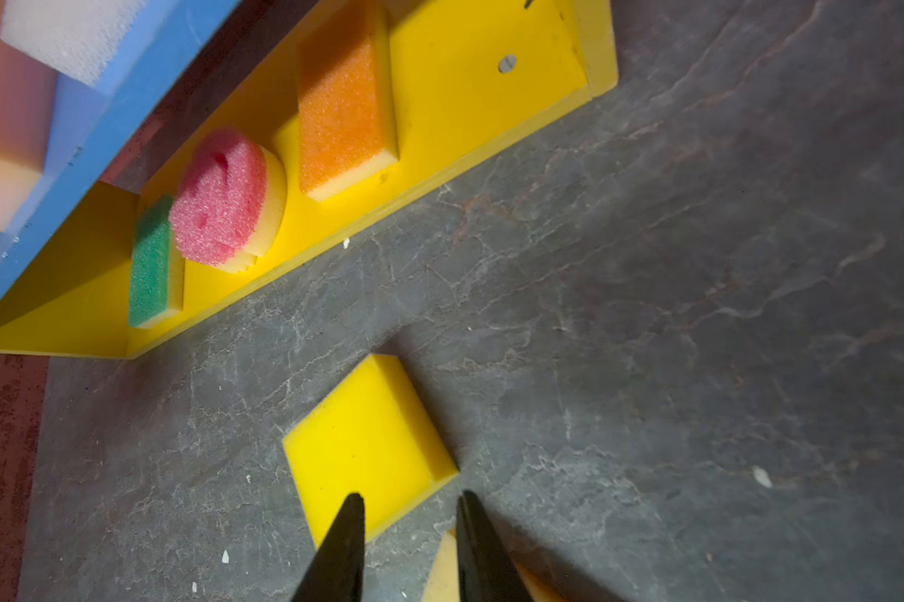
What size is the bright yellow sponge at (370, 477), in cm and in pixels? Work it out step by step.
Physical span ≈ 7.1 cm
Opposite edges: (327, 395), (394, 522)
Span in the image = √((394 - 327)² + (522 - 395)²) = 144 px
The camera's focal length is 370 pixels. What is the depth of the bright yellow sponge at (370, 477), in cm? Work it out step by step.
Depth = focal length · physical span / span in the image = 370 · 7.1 / 144 = 18.2 cm
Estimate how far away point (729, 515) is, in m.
0.130
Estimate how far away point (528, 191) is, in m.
0.191
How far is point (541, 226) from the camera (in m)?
0.184
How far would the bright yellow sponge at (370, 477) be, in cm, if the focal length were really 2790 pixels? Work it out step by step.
Depth = focal length · physical span / span in the image = 2790 · 7.1 / 144 = 137.6 cm
